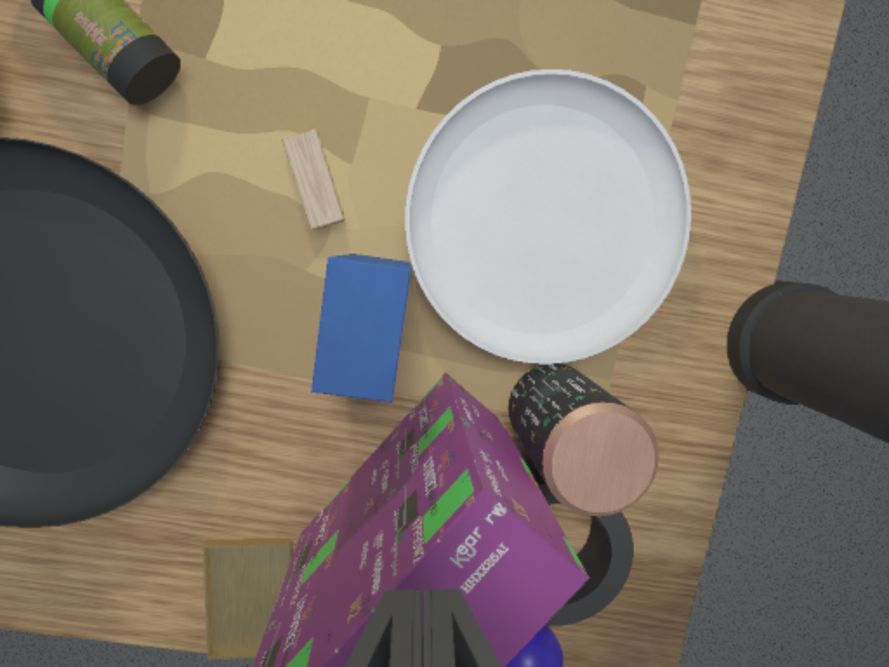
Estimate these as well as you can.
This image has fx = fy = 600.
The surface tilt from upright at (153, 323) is 90°.
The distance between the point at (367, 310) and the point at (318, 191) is 15.3 cm.
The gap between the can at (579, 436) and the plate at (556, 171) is 0.4 cm.
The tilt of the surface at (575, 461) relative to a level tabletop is 0°.
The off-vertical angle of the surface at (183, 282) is 66°.
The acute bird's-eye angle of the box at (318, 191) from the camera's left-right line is 74°.
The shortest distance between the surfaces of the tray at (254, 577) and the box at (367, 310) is 15.3 cm.
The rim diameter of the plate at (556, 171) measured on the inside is 19.0 cm.
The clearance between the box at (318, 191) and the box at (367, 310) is 2.3 cm.
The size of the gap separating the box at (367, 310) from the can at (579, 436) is 8.9 cm.
